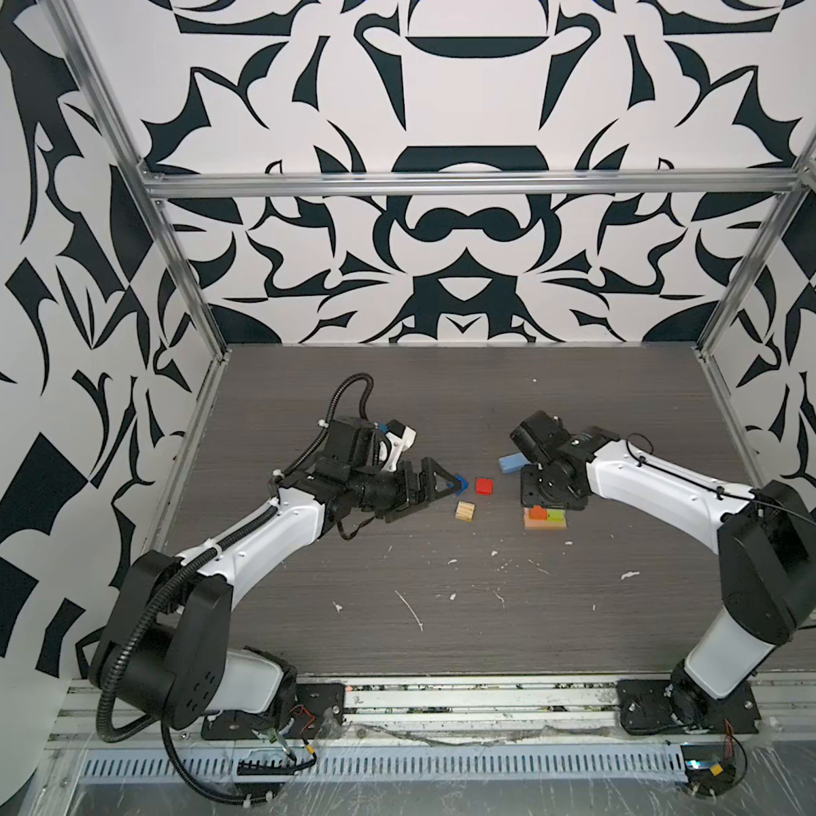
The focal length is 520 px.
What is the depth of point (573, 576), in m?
0.888
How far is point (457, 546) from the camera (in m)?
0.924
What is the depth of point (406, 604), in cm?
85.8
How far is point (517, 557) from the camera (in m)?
0.909
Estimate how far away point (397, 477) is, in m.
0.769
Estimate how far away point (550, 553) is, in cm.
91.5
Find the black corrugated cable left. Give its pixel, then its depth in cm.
(266, 508), 57.1 cm
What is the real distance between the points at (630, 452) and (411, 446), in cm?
34.5
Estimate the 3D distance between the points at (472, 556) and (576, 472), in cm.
33.8
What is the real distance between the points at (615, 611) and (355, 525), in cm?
45.9
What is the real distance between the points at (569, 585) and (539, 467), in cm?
22.2
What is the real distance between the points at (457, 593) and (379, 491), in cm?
26.0
